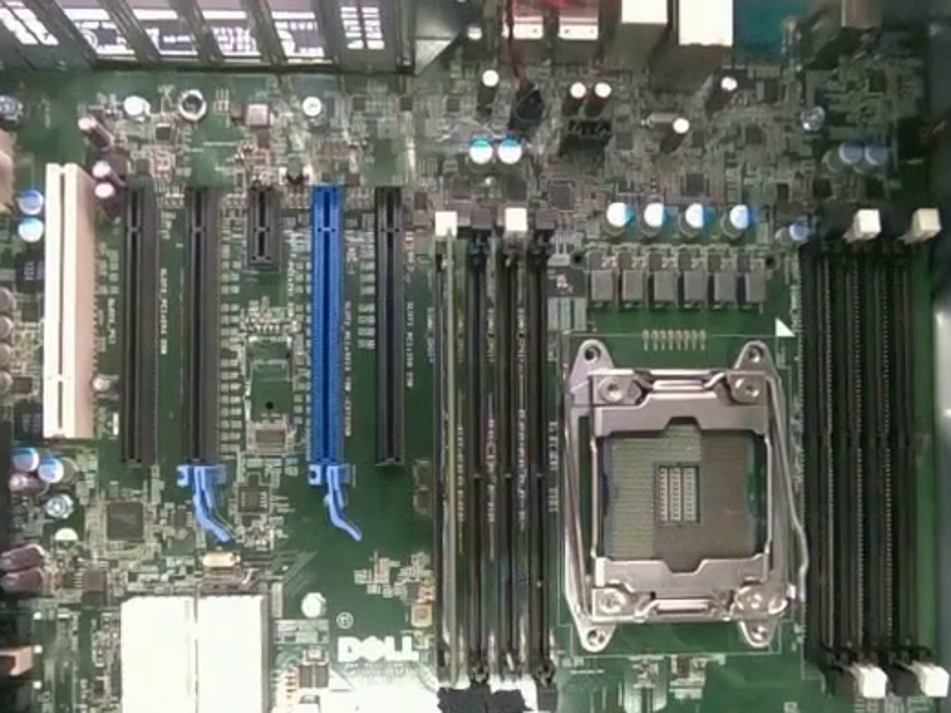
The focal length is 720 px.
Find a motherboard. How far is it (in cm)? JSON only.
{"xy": [463, 373], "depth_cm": 23.8}
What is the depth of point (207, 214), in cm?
22.9
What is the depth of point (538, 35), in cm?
22.8
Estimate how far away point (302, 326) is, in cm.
23.8
